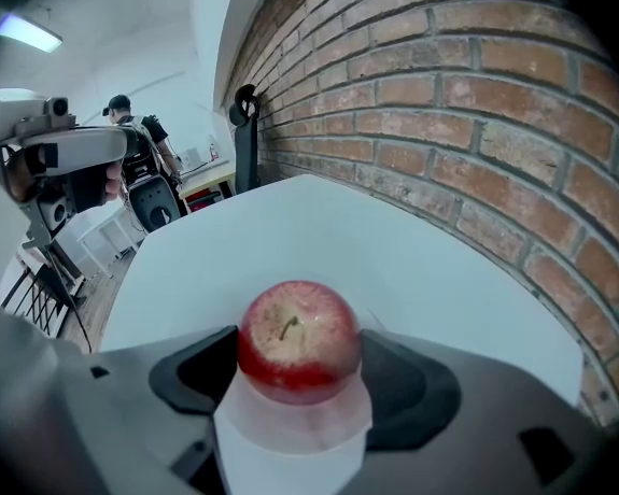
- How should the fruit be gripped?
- Gently, by its sides, to avoid bruising
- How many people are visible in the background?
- One person
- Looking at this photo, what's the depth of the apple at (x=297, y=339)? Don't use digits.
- Seven centimetres
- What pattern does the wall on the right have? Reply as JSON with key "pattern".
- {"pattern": "rows of bricks with grey mortar lines"}
